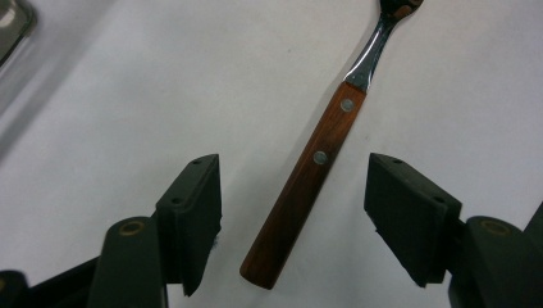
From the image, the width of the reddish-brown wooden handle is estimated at 1.4 cm.
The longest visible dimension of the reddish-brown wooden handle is 9.7 cm.
